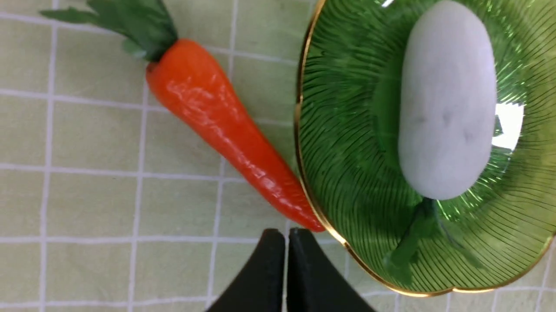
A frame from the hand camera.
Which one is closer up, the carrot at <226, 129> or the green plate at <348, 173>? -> Looks like the carrot.
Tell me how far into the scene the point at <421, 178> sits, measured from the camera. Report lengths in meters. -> The depth is 0.256 m.
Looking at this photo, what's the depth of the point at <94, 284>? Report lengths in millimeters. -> About 231 mm from the camera.
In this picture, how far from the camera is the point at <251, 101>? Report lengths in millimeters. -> It's about 250 mm away.
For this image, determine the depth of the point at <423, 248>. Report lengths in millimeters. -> The camera is 281 mm from the point at <423, 248>.
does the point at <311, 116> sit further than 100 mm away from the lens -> Yes
